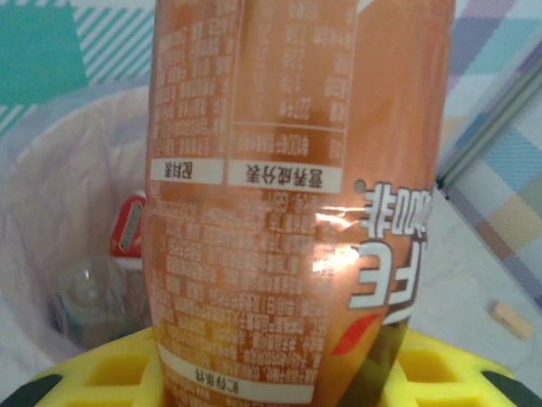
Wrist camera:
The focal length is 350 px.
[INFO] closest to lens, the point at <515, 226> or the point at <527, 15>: the point at <527, 15>
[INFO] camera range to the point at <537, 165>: 64.0 cm
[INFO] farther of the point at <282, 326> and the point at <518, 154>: the point at <518, 154>
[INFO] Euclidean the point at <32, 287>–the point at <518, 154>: 78.3 cm
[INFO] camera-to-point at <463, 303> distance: 58.5 cm
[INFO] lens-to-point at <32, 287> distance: 20.8 cm
